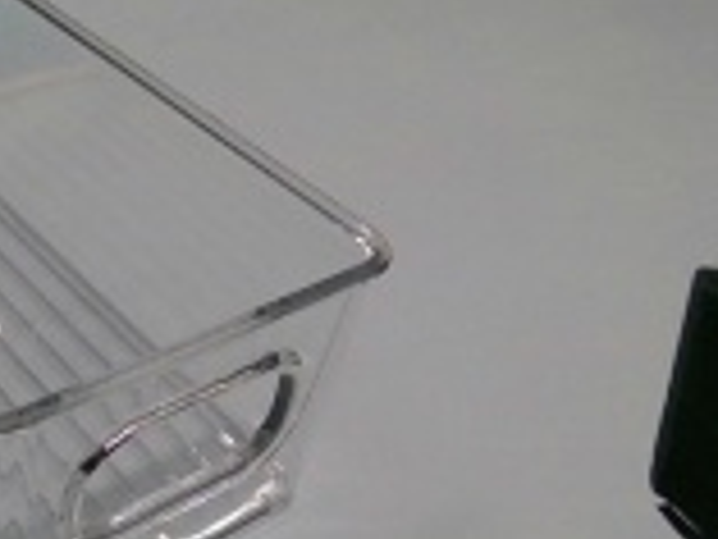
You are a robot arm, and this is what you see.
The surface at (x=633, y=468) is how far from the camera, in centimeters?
28.5 cm, roughly.
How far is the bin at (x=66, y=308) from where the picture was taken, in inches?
Around 10.8 in.
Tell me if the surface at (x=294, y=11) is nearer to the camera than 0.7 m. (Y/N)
Y
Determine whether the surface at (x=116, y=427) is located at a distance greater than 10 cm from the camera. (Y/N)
Y
